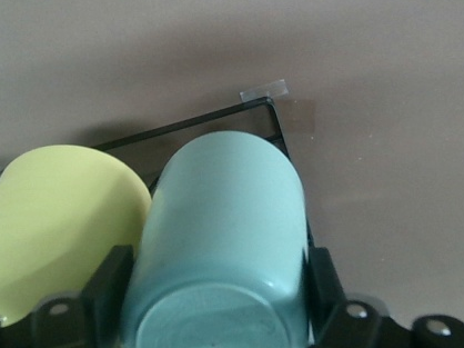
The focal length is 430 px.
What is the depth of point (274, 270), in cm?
12.7
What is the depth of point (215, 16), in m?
0.265
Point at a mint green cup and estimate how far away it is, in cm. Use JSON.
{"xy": [215, 304], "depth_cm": 12.1}
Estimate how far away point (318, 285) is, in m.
0.126
